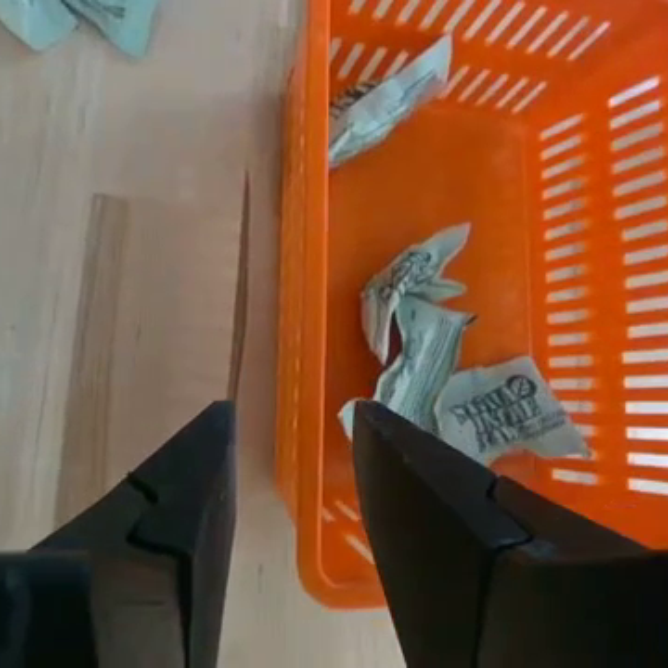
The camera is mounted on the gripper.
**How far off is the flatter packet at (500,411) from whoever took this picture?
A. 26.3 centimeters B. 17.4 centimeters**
B

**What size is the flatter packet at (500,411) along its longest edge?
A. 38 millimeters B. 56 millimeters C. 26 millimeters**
A

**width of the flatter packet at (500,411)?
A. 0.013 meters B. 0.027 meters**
B

